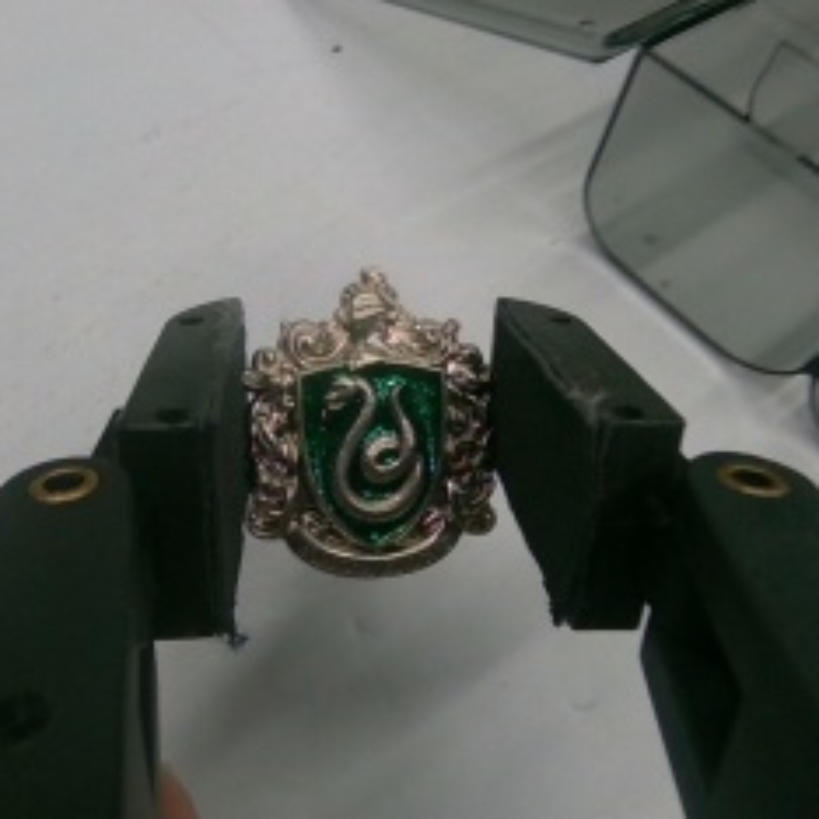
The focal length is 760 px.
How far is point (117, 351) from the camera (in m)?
0.148
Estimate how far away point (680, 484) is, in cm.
7.4
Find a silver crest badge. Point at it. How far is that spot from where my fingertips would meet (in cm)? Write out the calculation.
Where the fingertips would meet: at (363, 380), depth ≈ 10.8 cm
Silver crest badge: at (369, 386), depth ≈ 9.3 cm
Forward = object depth - fingertip depth = 9.3 - 10.8 = -1.5 cm
Right of the fingertips ≈ 0.0 cm
Down from the fingertips ≈ 0.1 cm
Distance = √(forward² + right² + down²) = √((-1.5)² + 0.0² + 0.1²) = 1.5 cm
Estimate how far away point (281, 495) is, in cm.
9.5
